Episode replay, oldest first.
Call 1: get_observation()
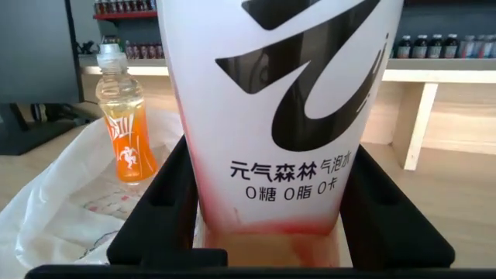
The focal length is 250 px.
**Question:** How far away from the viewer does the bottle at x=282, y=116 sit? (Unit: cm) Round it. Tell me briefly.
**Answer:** Roughly 6 centimetres from the viewpoint.

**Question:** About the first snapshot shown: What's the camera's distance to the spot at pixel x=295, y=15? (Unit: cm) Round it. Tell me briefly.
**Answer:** Close to 5 centimetres.

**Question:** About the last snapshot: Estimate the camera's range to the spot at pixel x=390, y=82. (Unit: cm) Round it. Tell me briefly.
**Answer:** Around 50 centimetres.

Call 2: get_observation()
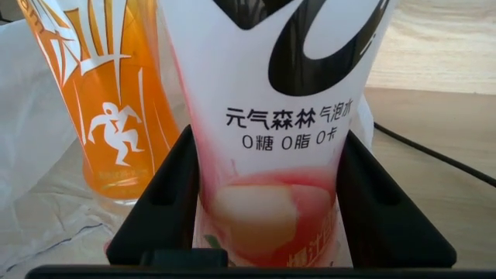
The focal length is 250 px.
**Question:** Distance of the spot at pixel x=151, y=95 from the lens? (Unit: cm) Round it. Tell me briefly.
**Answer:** 15 centimetres.

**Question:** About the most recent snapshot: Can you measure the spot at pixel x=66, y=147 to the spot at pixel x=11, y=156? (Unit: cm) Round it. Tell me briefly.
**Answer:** It's about 4 centimetres.

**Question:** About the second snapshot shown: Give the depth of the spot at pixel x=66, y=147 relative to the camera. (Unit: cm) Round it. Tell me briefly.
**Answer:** It's 20 centimetres away.

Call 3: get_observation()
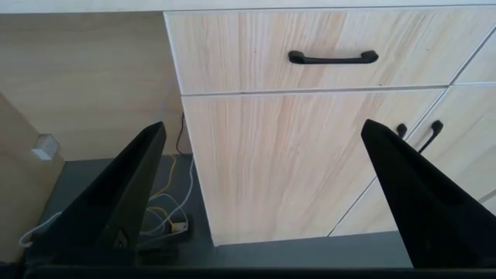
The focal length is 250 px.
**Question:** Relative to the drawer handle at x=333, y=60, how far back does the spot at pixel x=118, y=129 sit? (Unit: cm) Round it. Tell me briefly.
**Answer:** Depth difference is 84 centimetres.

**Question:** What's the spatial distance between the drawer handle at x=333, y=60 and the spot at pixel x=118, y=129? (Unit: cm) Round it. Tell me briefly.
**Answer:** ~110 centimetres

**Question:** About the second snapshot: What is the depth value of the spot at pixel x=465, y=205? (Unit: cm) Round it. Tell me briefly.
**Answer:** It's 18 centimetres away.

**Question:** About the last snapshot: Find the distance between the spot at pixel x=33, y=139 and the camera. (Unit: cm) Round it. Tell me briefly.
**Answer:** Close to 110 centimetres.

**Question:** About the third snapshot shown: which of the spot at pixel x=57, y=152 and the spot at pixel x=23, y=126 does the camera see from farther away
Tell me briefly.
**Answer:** The spot at pixel x=57, y=152 sits farther back.

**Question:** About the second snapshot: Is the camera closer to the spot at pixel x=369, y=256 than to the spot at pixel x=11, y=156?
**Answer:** yes

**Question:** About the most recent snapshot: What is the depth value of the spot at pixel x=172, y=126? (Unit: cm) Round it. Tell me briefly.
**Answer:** The depth is 121 centimetres.

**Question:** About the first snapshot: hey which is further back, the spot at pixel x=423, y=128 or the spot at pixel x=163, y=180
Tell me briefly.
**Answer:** Farther: the spot at pixel x=423, y=128

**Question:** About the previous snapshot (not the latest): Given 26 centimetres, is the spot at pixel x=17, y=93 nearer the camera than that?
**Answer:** yes

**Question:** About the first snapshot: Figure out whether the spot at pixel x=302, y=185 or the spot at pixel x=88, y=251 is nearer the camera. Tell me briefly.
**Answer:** The spot at pixel x=302, y=185.

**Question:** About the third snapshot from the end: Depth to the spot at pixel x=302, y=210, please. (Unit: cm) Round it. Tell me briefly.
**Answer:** Maybe 8 centimetres.

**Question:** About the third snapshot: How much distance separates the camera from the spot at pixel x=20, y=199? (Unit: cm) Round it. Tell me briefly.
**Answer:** I'd estimate 103 centimetres.

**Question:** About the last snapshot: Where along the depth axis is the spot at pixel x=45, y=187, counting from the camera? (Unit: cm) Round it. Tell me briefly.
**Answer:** Maybe 115 centimetres.

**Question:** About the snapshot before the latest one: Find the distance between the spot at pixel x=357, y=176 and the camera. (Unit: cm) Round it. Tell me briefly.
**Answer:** About 9 centimetres.

